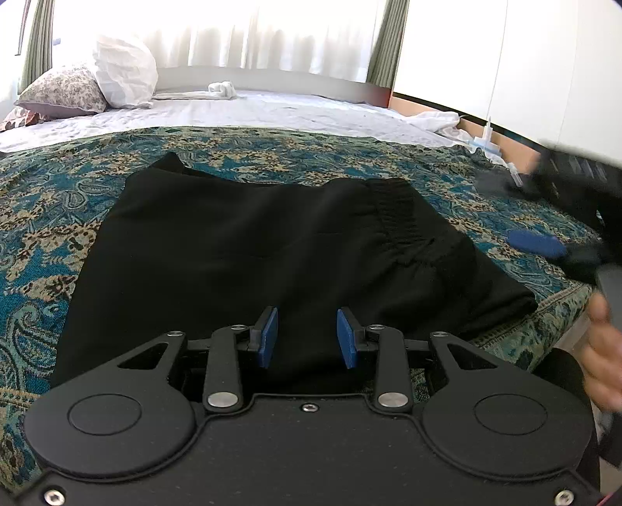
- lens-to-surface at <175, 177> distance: 22.9 cm.
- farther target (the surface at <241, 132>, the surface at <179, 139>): The surface at <241, 132>.
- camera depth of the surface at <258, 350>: 9.0 cm.
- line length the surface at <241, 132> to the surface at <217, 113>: 29.4 cm.
